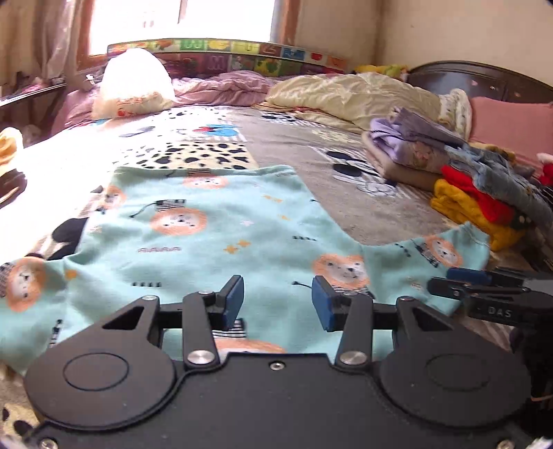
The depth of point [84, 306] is 15 cm.
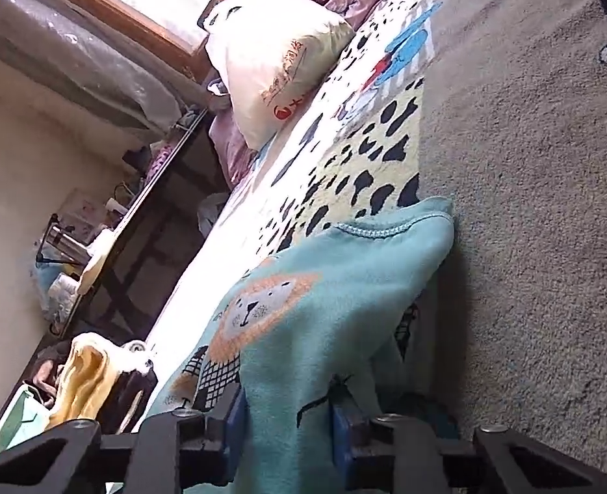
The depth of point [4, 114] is 207 cm.
